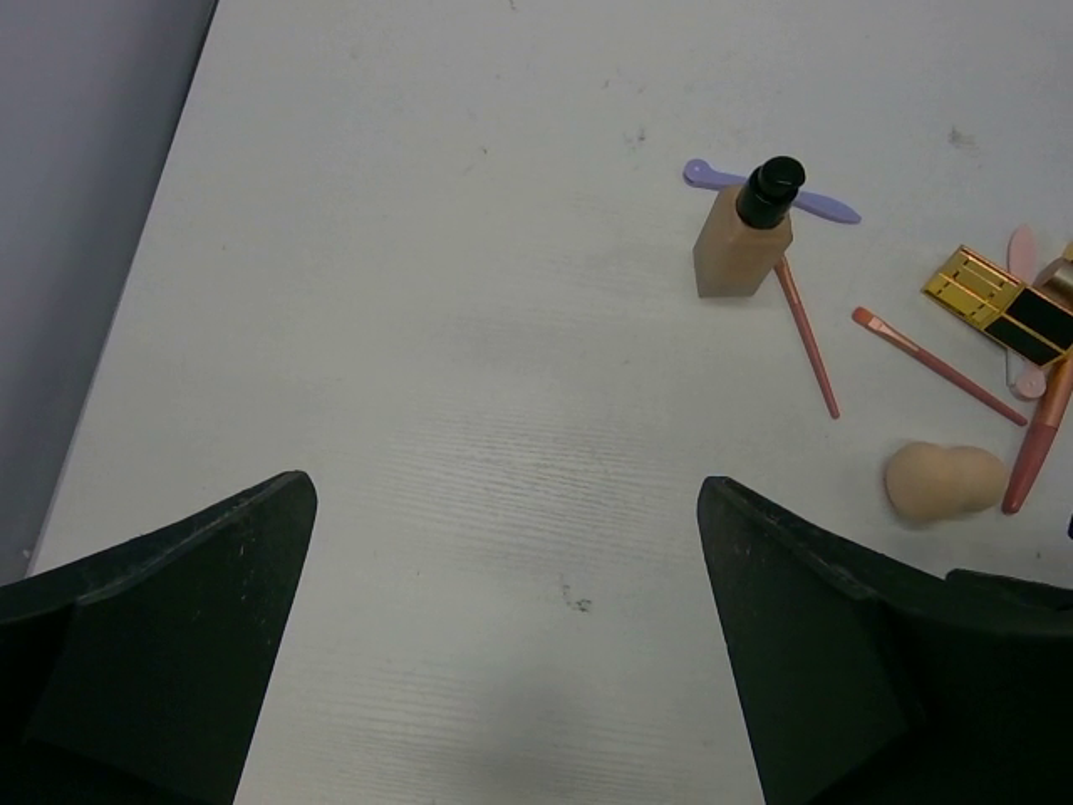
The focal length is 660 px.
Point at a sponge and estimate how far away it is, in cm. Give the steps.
Pixel: (936, 483)
Opposite edges: (945, 446), (945, 520)
Apparent size = 520 − 446 = 74 px
Physical size ≈ 3.6 cm
Distance from the camera = focal length × physical size / apparent size = 660 × 3.6 / 74 = 32.1 cm
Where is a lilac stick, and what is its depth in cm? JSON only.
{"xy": [830, 208], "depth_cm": 37.6}
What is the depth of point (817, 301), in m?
0.362
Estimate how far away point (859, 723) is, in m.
0.078
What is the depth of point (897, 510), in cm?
33.2
